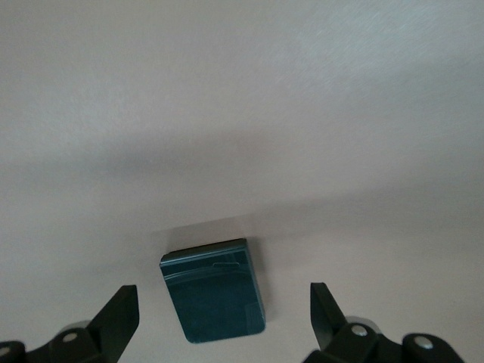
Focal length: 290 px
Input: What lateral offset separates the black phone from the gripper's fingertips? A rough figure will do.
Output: 12 millimeters left
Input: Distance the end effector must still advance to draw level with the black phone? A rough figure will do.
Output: approx. 64 millimeters
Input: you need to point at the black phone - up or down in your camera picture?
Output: down
